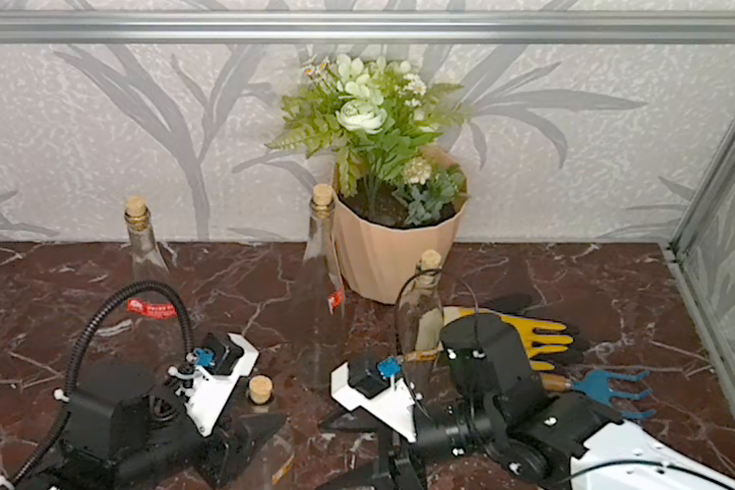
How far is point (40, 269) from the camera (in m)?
1.21
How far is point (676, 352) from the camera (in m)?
1.09
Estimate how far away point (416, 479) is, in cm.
67.7
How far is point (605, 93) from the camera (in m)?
1.07
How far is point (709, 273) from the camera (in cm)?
121.9
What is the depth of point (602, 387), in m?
1.06
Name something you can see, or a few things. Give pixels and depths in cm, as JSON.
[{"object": "pink flower pot", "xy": [378, 261], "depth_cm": 105.7}, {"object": "green artificial plant", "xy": [383, 124], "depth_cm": 96.4}]
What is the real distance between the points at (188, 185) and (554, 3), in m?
0.58
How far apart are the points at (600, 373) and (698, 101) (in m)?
0.42
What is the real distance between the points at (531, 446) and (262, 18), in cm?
65.8
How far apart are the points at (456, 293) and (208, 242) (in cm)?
41.5
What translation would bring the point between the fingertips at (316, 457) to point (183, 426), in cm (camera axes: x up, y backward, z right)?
4.1, 5.9, -12.4
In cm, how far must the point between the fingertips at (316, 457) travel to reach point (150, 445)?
17.2
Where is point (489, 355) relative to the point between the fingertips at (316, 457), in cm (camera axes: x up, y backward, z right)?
10.9, 11.7, 14.2
